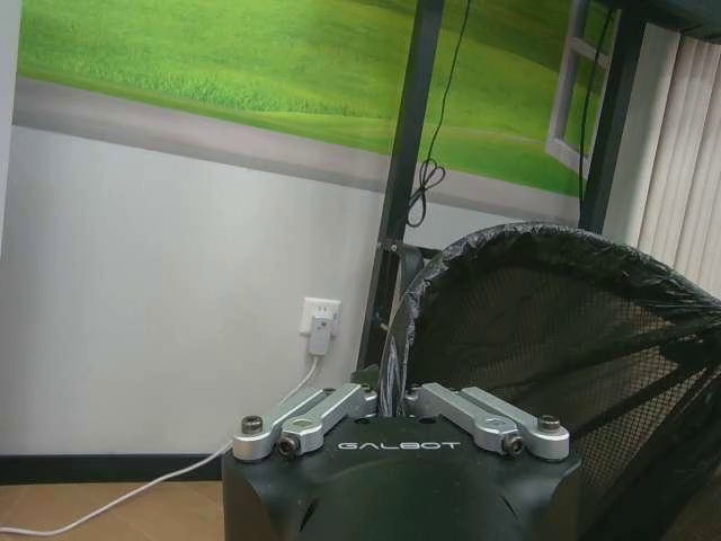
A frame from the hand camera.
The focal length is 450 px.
**Tell me the distance between the camera and the surface at (661, 85). I need it in centimetres.**
105.0

**How far off is the surface at (108, 241) from whoever took this picture (centimetres)?**
86.5

**Q: distance between the surface at (499, 245) and the surface at (661, 85) (centimetres)?**
111.2

**Would you say the surface at (571, 251) lies more than 10 cm from where the camera is? (yes/no)**
Yes

**What is the depth value of the surface at (446, 17) (centimetres)?**
99.8

**In terms of depth, which comes first from the camera: the surface at (398, 229) or the surface at (501, 85)?**
surface at (398, 229)

